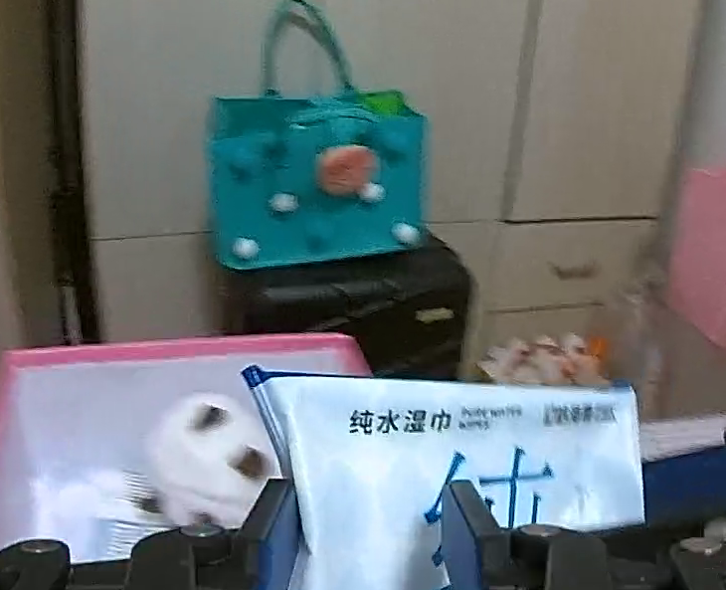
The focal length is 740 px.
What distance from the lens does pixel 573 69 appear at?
1198mm

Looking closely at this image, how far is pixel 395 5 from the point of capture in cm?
107.0

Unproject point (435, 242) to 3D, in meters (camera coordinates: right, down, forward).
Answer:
(0.112, -0.083, 1.155)

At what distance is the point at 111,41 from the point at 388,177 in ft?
1.452

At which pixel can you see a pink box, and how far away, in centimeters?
(2, 447), 34.0 centimeters

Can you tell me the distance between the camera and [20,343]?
127.0 cm

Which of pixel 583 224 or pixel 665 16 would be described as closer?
pixel 665 16

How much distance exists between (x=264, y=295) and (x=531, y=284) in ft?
1.978

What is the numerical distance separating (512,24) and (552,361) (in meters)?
0.651

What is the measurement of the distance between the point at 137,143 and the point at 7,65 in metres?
0.296

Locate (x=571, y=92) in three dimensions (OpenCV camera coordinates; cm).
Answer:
(35.8, -35.1, 121.6)

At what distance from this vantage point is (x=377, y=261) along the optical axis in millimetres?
1079

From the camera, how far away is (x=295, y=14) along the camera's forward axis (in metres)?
1.035

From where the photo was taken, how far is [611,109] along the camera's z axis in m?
1.254

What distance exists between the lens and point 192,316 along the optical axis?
1230 mm

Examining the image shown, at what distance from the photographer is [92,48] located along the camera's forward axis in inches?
38.35

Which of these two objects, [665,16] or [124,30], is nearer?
[124,30]

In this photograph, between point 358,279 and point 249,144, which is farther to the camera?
point 358,279
